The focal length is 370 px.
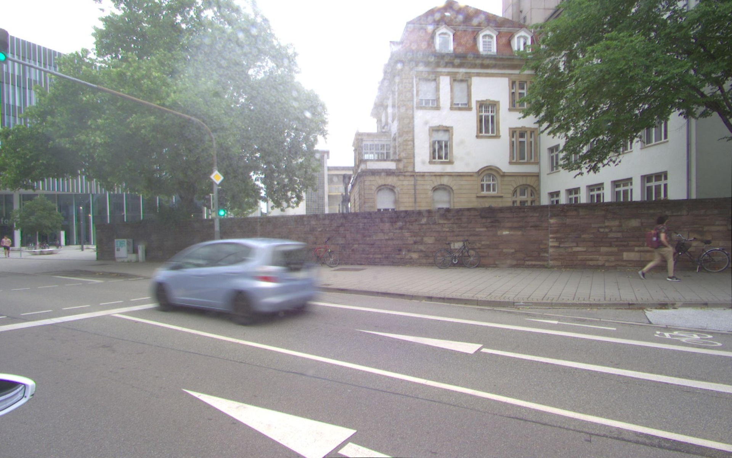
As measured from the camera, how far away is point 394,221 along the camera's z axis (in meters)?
15.8

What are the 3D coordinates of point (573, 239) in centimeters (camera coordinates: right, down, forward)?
(733, 14, 1327)

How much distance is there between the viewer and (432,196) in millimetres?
31307

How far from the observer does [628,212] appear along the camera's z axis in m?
12.6

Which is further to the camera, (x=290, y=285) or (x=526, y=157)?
(x=526, y=157)

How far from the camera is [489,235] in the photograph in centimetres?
1432

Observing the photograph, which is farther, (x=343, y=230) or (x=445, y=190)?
(x=445, y=190)

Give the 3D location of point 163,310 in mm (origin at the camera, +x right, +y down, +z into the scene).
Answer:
(-4322, 1513, 7963)

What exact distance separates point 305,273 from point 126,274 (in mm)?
14076

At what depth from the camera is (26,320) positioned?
272 inches

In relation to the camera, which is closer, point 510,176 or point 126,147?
point 126,147

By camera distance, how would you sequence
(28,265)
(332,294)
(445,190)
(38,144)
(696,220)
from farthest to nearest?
(445,190), (28,265), (38,144), (696,220), (332,294)

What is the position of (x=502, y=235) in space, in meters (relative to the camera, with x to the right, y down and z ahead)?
(5.15, -0.01, 14.15)

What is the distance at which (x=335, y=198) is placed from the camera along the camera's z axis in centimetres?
6170

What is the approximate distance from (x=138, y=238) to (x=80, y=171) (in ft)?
16.5

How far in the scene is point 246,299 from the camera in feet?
21.2

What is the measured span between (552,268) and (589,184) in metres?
15.4

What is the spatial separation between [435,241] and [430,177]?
16607 millimetres

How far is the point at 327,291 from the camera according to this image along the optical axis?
7.00m

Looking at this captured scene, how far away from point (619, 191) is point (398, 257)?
17.0 metres

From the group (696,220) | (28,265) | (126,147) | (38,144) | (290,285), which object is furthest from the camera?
(28,265)

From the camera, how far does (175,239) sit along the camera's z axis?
70.0ft

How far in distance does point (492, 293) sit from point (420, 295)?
182 centimetres
